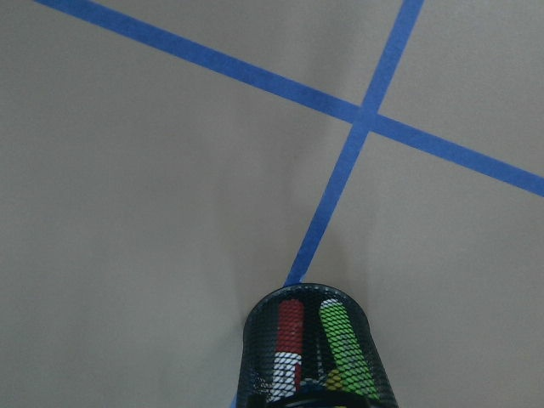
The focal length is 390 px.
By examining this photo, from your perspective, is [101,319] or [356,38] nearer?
[356,38]

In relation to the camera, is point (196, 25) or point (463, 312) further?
point (463, 312)

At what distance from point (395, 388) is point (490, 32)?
227 mm

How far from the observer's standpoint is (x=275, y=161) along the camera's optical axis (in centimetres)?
22.2

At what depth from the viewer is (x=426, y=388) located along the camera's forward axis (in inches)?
10.57

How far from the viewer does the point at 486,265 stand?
0.240m

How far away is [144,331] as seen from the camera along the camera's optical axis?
0.841 feet

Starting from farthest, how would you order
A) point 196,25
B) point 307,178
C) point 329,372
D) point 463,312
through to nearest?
point 463,312 → point 307,178 → point 196,25 → point 329,372

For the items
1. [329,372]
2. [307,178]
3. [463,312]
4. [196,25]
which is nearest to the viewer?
[329,372]

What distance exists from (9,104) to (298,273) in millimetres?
190

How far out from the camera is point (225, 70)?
0.208 metres

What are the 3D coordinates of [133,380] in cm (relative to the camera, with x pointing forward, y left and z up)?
(26.8, 9.5, -12.2)

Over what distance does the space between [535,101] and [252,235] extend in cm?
17.3

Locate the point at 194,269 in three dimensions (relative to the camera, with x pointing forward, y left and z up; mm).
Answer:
(243, 48, -42)

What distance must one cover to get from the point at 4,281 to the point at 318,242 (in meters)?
0.199

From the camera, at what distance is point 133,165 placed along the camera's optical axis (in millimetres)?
224

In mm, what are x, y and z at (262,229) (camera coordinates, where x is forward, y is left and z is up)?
(235, 6, -16)

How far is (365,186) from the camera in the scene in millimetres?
226

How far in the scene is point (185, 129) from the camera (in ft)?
0.714

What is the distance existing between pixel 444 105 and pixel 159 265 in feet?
0.620

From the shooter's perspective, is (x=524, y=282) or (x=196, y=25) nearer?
(x=196, y=25)

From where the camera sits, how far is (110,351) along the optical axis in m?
0.261

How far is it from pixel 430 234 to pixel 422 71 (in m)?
0.093
